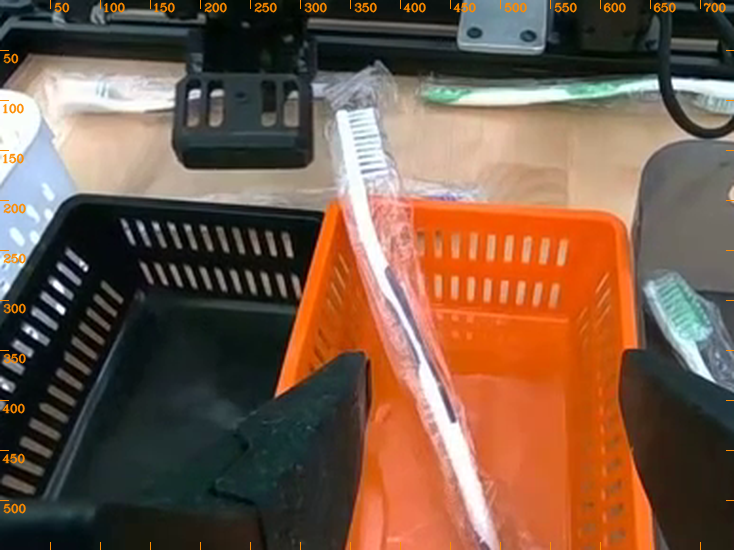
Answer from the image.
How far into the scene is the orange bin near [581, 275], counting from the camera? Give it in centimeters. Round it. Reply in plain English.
Along the camera's viewing axis, the orange bin near [581, 275] is 24 cm out.
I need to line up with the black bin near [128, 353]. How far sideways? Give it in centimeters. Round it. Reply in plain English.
Laterally, the black bin near [128, 353] lies away from the gripper tips by 14 cm to the left.
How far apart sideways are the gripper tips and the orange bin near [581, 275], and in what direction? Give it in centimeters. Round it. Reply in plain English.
Compared with the fingertips, the orange bin near [581, 275] sits off to the side by 5 cm to the right.
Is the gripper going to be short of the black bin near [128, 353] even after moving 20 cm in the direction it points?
no
